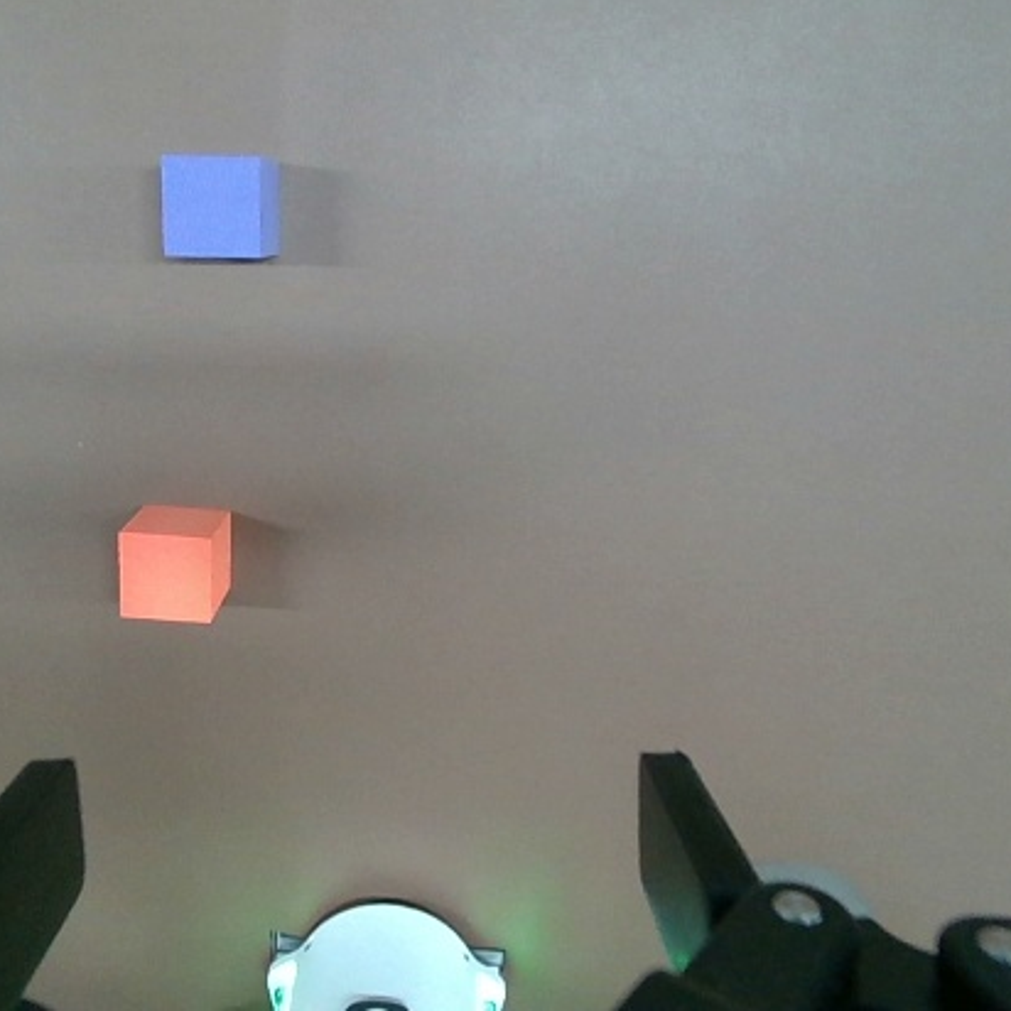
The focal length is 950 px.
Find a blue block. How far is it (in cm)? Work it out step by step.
Location: (217, 199)
Edges: (163, 207), (278, 207)
Size in pixels = 278 - 163 = 115 px
Real size: about 6.9 cm
Distance = focal length * real size / size in pixels = 950 * 6.9 / 115 = 57.0 cm
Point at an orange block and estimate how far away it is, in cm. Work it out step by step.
Location: (175, 550)
Edges: (174, 506), (174, 619)
Size in pixels = 619 - 506 = 113 px
Real size: about 7.8 cm
Distance = focal length * real size / size in pixels = 950 * 7.8 / 113 = 65.6 cm
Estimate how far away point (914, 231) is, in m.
0.606
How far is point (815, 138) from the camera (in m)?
0.595
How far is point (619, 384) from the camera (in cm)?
63.7
